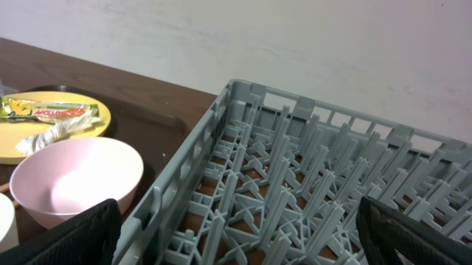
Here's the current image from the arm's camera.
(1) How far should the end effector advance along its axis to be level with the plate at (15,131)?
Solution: 9.4 inches.
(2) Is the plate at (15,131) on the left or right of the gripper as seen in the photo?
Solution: Left.
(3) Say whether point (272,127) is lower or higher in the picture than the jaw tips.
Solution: Higher.
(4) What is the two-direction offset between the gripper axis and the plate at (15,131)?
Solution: Left by 12.5 inches, down by 2.8 inches.
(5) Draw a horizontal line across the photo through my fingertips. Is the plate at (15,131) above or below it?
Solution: Above.
